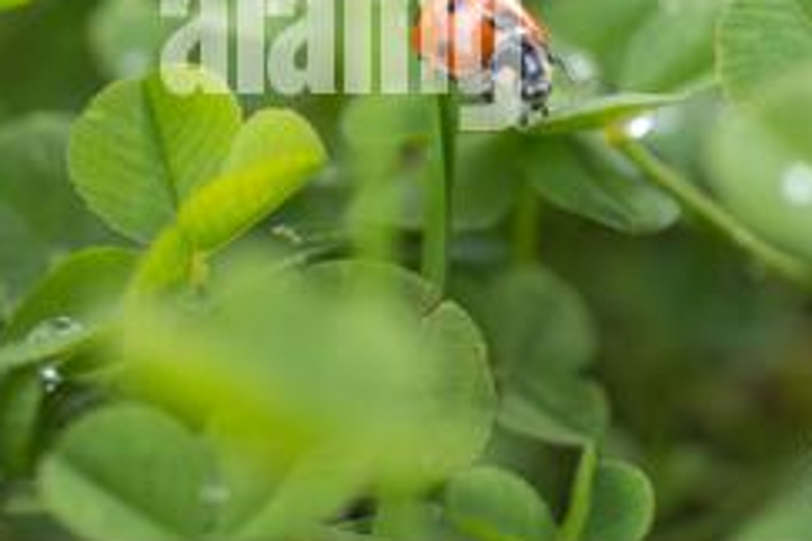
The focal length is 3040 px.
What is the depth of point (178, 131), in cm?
13.2
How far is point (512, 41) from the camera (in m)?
0.139
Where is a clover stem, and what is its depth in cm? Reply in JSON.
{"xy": [756, 242], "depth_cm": 13.9}
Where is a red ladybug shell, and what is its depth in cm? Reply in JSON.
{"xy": [469, 28], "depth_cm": 13.7}
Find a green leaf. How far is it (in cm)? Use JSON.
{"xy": [322, 369], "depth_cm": 10.6}
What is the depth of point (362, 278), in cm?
13.0
